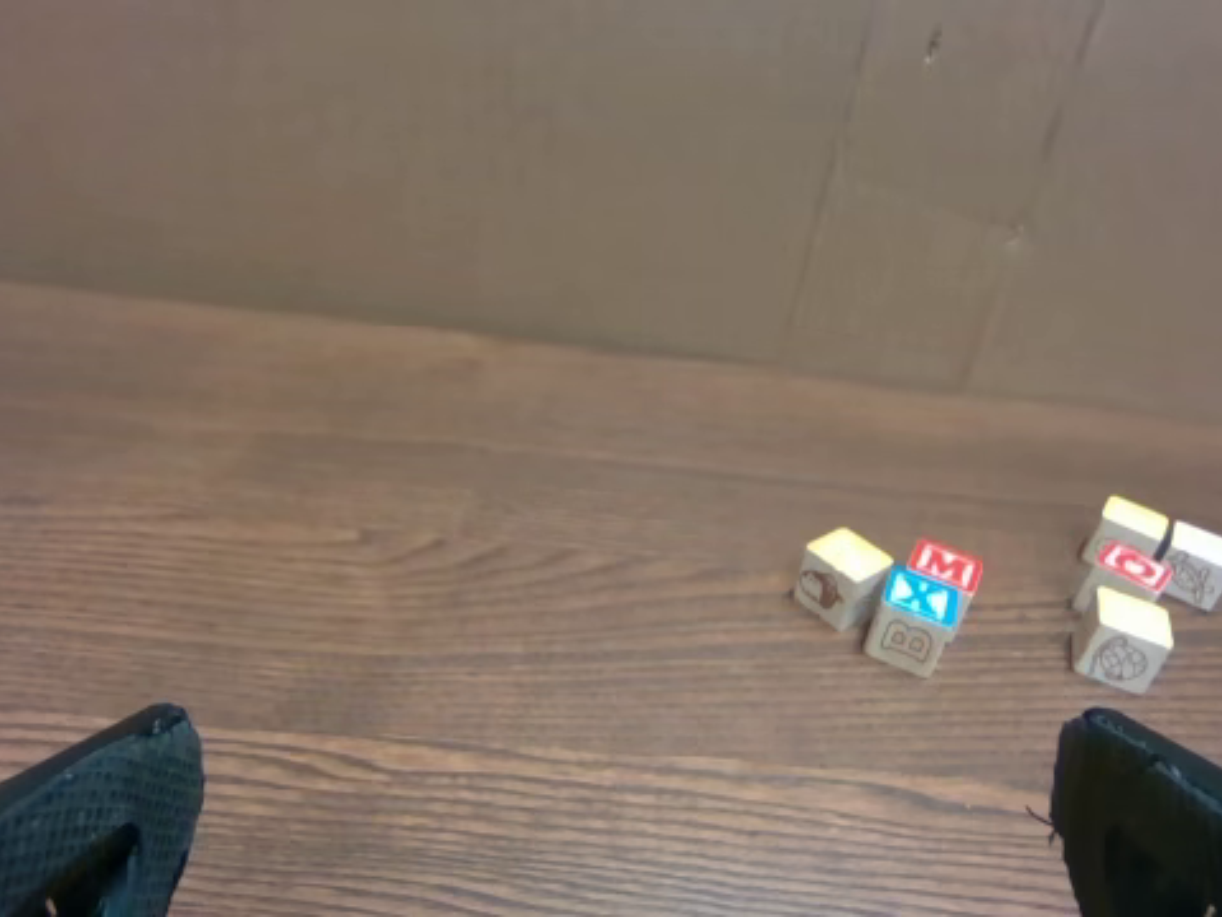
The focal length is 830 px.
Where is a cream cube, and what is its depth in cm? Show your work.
Location: (1202, 556)
Edges: (1184, 600), (1211, 533)
Size in pixels = √((1211 - 1184)² + (600 - 533)²) = 72 px
Actual size ≈ 3.7 cm
Distance = focal length · actual size / size in pixels = 830 · 3.7 / 72 = 42.7 cm
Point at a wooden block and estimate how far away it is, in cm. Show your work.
Location: (1121, 645)
Edges: (1106, 683), (1140, 598)
Size in pixels = √((1140 - 1106)² + (683 - 598)²) = 92 px
Actual size ≈ 4.1 cm
Distance = focal length · actual size / size in pixels = 830 · 4.1 / 92 = 37.0 cm
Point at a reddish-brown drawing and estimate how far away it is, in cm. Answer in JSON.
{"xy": [815, 584], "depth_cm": 37.5}
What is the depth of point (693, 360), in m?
0.612
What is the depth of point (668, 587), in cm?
38.2
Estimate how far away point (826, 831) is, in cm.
28.0
